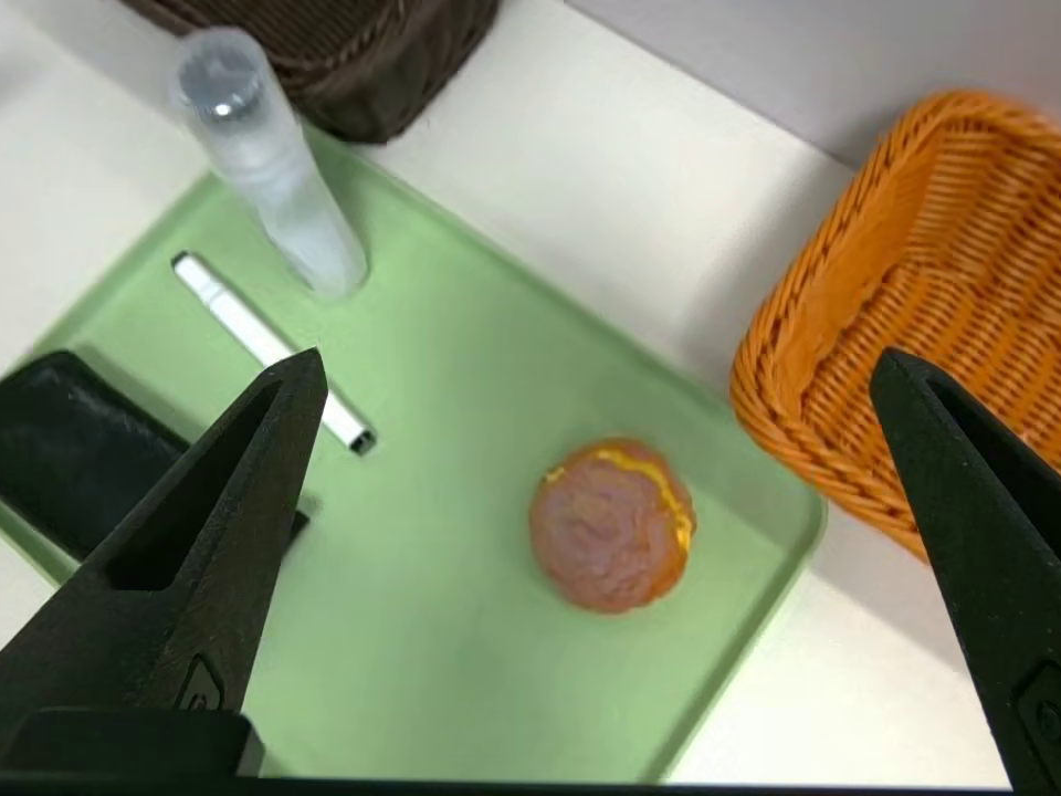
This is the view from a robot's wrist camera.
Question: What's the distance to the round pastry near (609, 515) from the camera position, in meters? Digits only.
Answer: 0.293

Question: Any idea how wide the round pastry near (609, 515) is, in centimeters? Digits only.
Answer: 6.9

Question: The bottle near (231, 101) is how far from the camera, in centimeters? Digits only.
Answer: 24.7

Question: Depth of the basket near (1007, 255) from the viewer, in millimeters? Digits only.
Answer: 349

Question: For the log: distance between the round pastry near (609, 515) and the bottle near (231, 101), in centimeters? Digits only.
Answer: 20.8

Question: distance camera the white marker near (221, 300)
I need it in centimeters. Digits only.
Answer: 37.4

